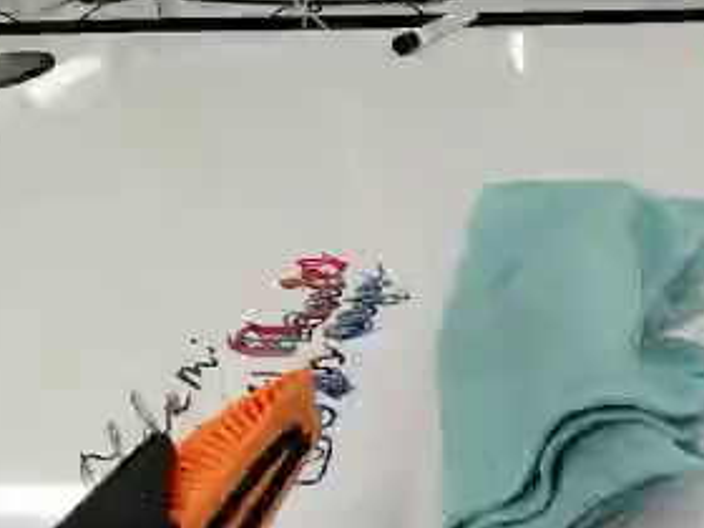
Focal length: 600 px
nearest pick (the white table at pixel x=172, y=179, the larger scribble at pixel x=318, y=310) = larger scribble
less depth (the surface at x=6, y=496 vs the surface at x=597, y=458) = surface at x=597, y=458
distance the larger scribble at pixel x=318, y=310 to the surface at x=6, y=496 (inches) = 5.9
Distance (the white table at pixel x=172, y=179, the surface at x=501, y=28) (inches) = 14.5
